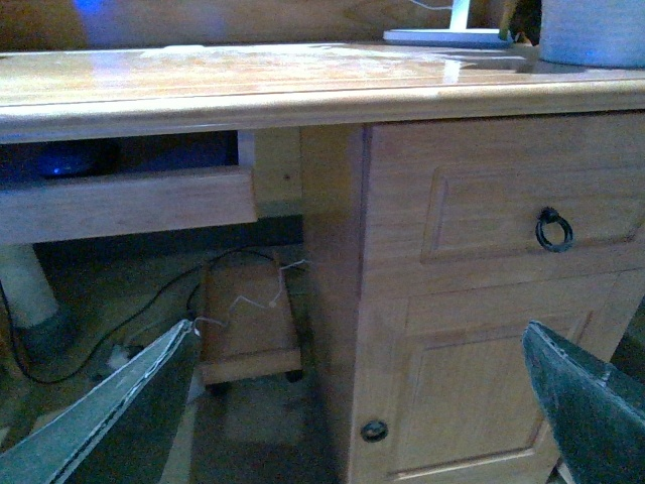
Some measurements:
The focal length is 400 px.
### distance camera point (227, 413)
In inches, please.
Approximately 36.2 inches.

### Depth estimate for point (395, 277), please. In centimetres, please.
Approximately 43.2 centimetres.

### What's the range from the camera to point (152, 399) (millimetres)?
Approximately 79 millimetres.

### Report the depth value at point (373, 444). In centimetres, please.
Approximately 58.9 centimetres.

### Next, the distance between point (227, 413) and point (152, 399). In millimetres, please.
Approximately 931 millimetres.

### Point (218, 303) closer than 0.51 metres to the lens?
Nope.

